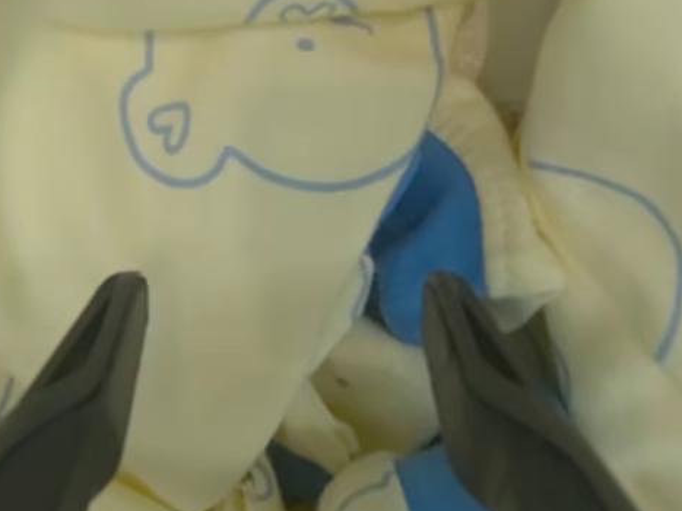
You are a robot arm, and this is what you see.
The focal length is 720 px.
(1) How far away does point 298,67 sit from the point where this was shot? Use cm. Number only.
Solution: 16.4
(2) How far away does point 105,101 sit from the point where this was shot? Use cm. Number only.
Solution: 17.1
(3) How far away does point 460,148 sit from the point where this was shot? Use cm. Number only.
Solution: 18.0
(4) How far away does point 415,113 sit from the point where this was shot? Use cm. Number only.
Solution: 16.3
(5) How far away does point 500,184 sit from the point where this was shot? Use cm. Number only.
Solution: 17.5
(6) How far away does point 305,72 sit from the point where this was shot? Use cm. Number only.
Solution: 16.4
